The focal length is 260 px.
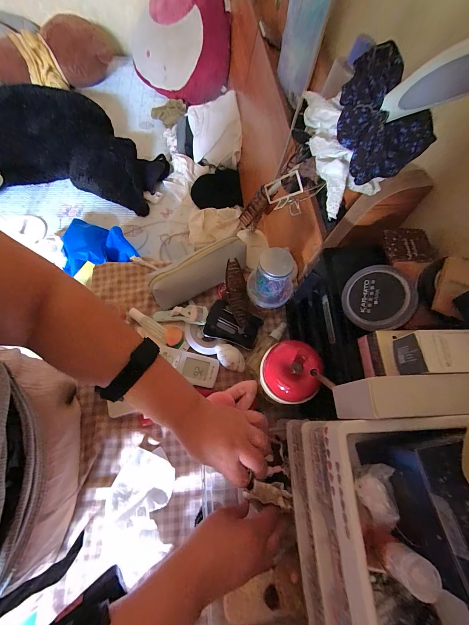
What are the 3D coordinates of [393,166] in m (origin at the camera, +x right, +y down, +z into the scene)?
(0.161, -0.149, 0.265)

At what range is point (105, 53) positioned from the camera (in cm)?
118.5

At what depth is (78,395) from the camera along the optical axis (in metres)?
0.434

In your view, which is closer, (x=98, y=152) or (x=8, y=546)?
(x=8, y=546)

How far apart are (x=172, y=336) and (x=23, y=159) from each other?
3.569 feet

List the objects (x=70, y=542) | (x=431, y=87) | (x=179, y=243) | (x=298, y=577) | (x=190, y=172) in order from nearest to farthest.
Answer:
1. (x=431, y=87)
2. (x=298, y=577)
3. (x=70, y=542)
4. (x=179, y=243)
5. (x=190, y=172)

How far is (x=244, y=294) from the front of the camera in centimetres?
49.0

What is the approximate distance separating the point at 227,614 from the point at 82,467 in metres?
0.265

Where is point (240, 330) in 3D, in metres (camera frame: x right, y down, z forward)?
(0.011, 0.033, 0.470)

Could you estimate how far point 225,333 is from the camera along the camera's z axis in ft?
1.553

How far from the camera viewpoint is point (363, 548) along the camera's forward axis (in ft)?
0.650

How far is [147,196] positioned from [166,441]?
0.947 m

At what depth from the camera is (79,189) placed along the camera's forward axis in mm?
1025

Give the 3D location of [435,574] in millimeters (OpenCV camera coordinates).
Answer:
(122, 159, 158)

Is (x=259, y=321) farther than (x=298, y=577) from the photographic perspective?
Yes

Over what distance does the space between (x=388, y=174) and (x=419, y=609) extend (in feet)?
1.218

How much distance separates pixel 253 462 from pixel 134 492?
19.5cm

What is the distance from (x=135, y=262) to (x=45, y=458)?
37.3 cm

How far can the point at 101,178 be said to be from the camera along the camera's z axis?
3.430ft

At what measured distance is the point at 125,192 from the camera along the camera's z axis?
1050 millimetres

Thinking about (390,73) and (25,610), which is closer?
(390,73)

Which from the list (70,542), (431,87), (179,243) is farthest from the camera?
(179,243)

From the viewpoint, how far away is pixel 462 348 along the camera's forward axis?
0.226 metres
